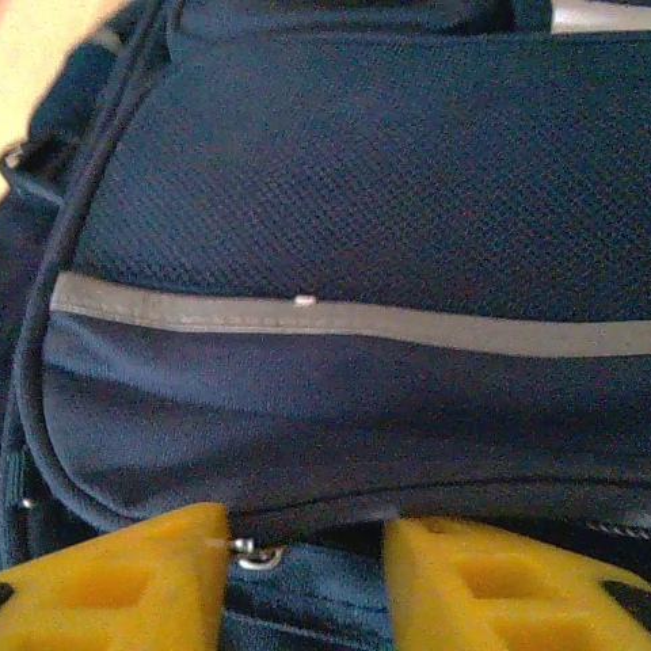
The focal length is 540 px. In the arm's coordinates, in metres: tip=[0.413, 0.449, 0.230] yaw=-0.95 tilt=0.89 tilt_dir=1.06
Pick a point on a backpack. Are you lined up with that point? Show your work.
Backpack: pixel (328, 270)
Going straight down, the gripper lands at: (303, 528)
Offset right in the image ≈ 0.004 m
Offset up in the image ≈ 0.051 m
Image right, in the arm's axes = (cos(yaw), sin(yaw)) = (cos(-0.95), sin(-0.95)) = (0.582, -0.813)
Image up, in the arm's axes = (-sin(yaw), cos(yaw)) = (0.813, 0.582)
Move = offset right × image right + offset up × image up = 0.004 × (0.582, -0.813) + 0.051 × (0.813, 0.582) = (0.044, 0.026) m
Target = tip + move = (0.413, 0.449) + (0.044, 0.026) = (0.457, 0.475) m
Length of the move = √(0.044² + 0.026²) = 0.051 m
Lined up (within 0.02 m)? 0.051 ≥ 0.02, so no
